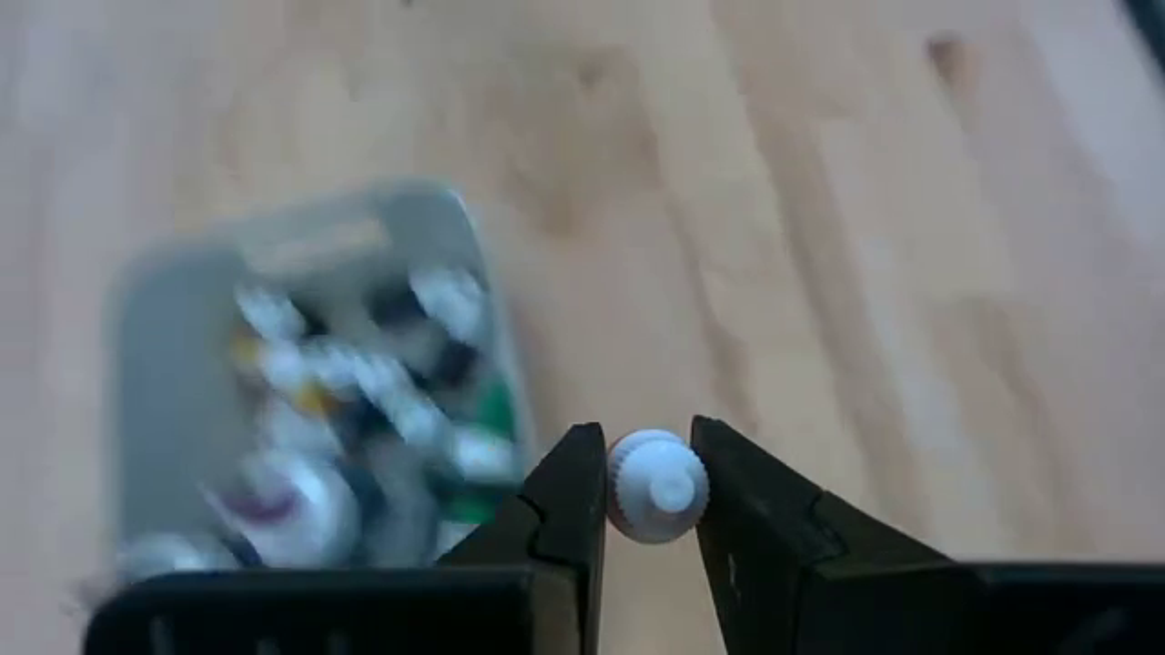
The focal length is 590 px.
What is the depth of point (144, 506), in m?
0.200
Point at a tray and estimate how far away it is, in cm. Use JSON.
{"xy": [166, 366], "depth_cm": 22.3}
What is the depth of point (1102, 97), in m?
0.272
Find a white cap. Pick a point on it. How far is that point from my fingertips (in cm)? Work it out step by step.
Where the fingertips would meet: at (641, 437), depth: about 11.0 cm
White cap: at (656, 486), depth: about 8.7 cm
Ahead = object depth - fingertip depth = 8.7 - 11.0 = -2.3 cm
Right of the fingertips: about 0.0 cm
Down from the fingertips: about 0.3 cm
Straight-line distance = sqrt(ahead^2 + right^2 + down^2) = sqrt((-2.3)^2 + 0.0^2 + 0.3^2) = 2.3 cm
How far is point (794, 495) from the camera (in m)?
0.074
